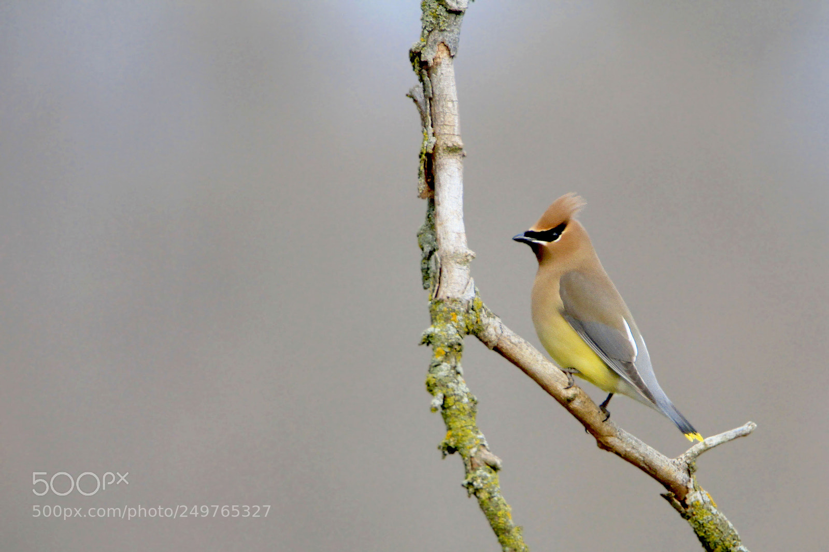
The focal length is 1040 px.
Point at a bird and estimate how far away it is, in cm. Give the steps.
Pixel: (589, 314)
Edges: (537, 222), (689, 438)
Apparent size = sqrt((689 - 537)^2 + (438 - 222)^2) = 264 px
Physical size: about 15.3 cm
Depth = focal length * physical size / apparent size = 1040 * 15.3 / 264 = 60.3 cm
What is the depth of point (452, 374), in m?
0.478
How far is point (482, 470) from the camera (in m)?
0.456
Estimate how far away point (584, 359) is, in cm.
59.4
